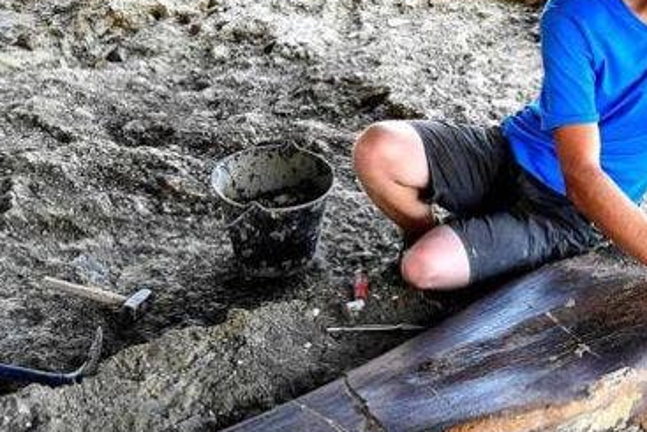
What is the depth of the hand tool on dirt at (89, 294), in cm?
244.7
